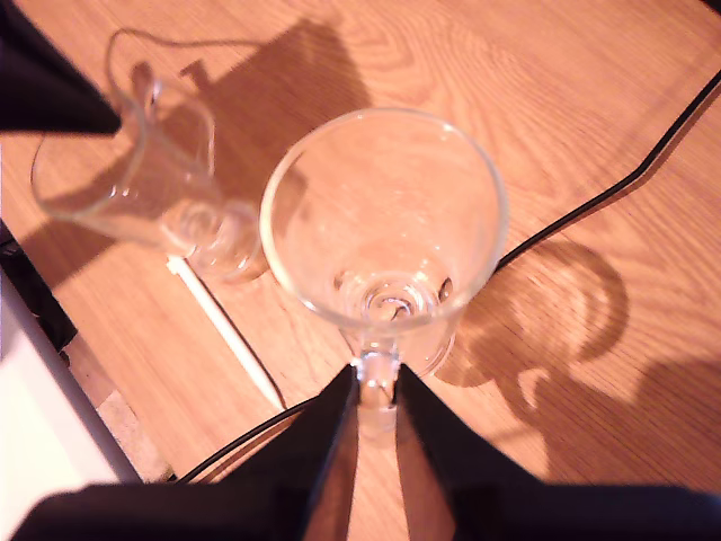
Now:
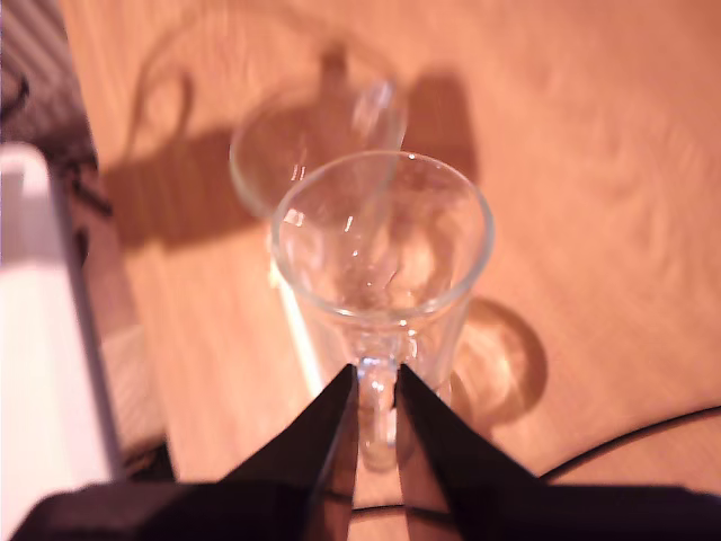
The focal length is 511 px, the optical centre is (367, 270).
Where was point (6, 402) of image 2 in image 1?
[10, 438]
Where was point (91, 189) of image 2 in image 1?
hidden
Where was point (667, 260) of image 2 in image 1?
[473, 135]
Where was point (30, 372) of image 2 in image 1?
[20, 409]
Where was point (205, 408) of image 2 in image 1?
[156, 386]
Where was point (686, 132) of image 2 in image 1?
[464, 18]
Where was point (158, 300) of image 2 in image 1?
[92, 318]
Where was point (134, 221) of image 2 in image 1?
[52, 264]
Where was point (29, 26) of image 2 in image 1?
out of view
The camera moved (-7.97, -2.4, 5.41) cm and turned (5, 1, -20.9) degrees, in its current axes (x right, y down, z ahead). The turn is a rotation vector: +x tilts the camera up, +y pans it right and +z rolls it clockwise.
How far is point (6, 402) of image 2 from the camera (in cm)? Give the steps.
Same point in image 1: (10, 438)
Lens distortion: small
With the camera's turn undone = (10, 438) rotated by (-5, -1, 20.9) degrees = (-57, 343)
Disparity in x = -57 - 6 = -63 px
Pixels from centre = -57 - 367 = -424 px
Depth = (focal length × move right - pixels from centre × move ahead) / disparity = (511 × (-7.97) - (-424) × 5.41) / (-63) = (-4072.67 - (-2293.84)) / (-63) = -1778.83 / (-63) = 28.2 cm
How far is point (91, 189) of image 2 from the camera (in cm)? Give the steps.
Same point in image 1: hidden, so can't triangulate
Estimated depth ≈ 123.0 cm
